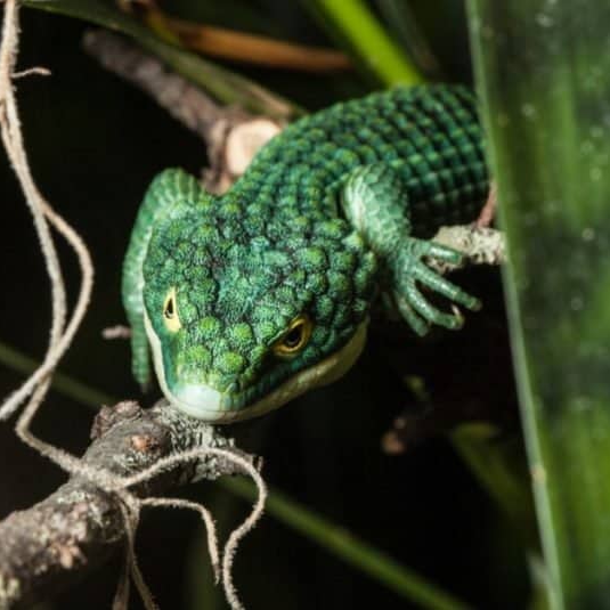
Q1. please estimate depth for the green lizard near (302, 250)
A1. That's 16.9 centimetres.

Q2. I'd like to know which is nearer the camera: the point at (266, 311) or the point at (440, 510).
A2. The point at (266, 311) is closer.

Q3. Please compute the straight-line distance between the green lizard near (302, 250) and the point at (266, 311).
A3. Around 0.9 centimetres.

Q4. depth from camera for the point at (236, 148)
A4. It's 20.3 centimetres away.

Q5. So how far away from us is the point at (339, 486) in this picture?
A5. The depth is 23.2 centimetres.

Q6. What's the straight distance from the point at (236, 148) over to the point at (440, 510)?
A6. Straight line: 6.7 centimetres.

